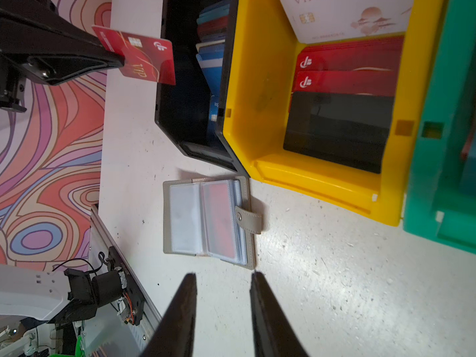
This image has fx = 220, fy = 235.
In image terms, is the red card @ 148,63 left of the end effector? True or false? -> true
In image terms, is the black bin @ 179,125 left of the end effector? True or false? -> true
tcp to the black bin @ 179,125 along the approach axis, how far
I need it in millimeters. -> Estimated 213 millimeters.
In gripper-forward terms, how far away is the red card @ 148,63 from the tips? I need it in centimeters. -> Approx. 15.6 centimeters.
